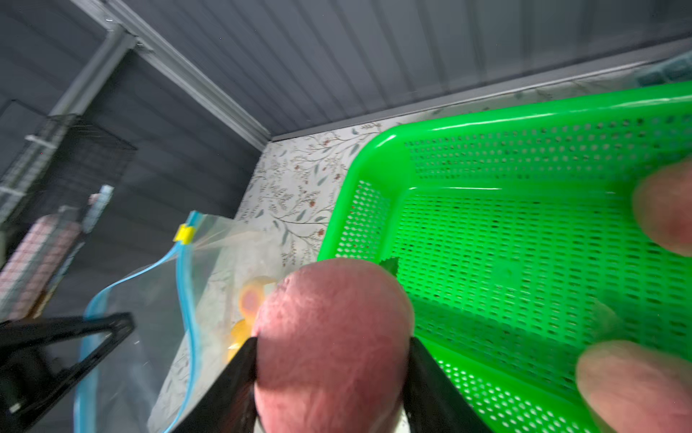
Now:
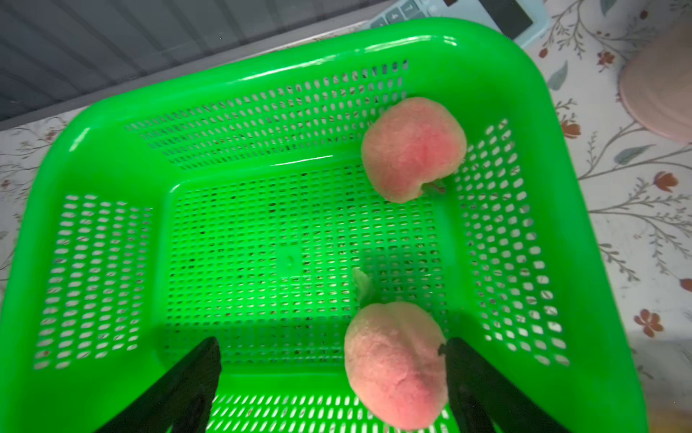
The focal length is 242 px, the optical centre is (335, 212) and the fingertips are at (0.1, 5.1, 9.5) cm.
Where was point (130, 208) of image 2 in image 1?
[381, 197]
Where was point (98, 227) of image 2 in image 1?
[366, 204]
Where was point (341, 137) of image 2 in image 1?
[589, 176]
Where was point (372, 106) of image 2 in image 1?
[648, 151]
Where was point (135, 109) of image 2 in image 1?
[418, 132]
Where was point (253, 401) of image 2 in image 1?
[452, 370]
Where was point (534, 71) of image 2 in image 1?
out of view
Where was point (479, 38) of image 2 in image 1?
out of view
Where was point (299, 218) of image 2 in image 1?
[525, 240]
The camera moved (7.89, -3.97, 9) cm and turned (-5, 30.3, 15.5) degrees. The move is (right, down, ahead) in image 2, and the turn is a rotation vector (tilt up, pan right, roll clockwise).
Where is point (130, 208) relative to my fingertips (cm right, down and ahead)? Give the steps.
In image 1: (381, 197)
Lens distortion: small
With the camera's turn undone = (381, 197) rotated by (5, -30.3, -15.5) degrees = (241, 180)
Shift in x = 241 - 130 = 111 px
Pixels from centre = 241 - 335 = -94 px
Depth = (focal length * move right - pixels from centre * move ahead) / shift = (242 * 7.89 - (-94) * 9) / 111 = (1909.38 - (-846)) / 111 = 2755.38 / 111 = 24.8 cm
Right of the camera = (x - centre x) * depth / focal length = (130 - 335) * 24.8 / 242 = -21.0 cm
Down from the camera = (y - centre y) * depth / focal length = (208 - 212) * 24.8 / 242 = -0.4 cm
From the fingertips = (right, down, depth) - fingertips = (-21.0, -0.4, 24.8) - (0.1, 5.1, 9.5) = (-21.1, -5.5, 15.3) cm
Between the fingers? no
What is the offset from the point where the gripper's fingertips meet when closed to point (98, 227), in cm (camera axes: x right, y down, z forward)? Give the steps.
In image 1: (366, 204)
Lens distortion: small
With the camera's turn undone = (366, 204) rotated by (5, -30.3, -15.5) degrees = (227, 191)
Shift in x = 227 - 98 = 129 px
Pixels from centre = 227 - 335 = -108 px
Depth = (focal length * move right - pixels from centre * move ahead) / shift = (242 * 7.89 - (-108) * 9) / 129 = (1909.38 - (-972)) / 129 = 2881.38 / 129 = 22.3 cm
Right of the camera = (x - centre x) * depth / focal length = (98 - 335) * 22.3 / 242 = -21.8 cm
Down from the camera = (y - centre y) * depth / focal length = (227 - 212) * 22.3 / 242 = 1.4 cm
From the fingertips = (right, down, depth) - fingertips = (-21.8, 1.4, 22.3) - (0.1, 5.1, 9.5) = (-21.9, -3.7, 12.8) cm
Between the fingers? no
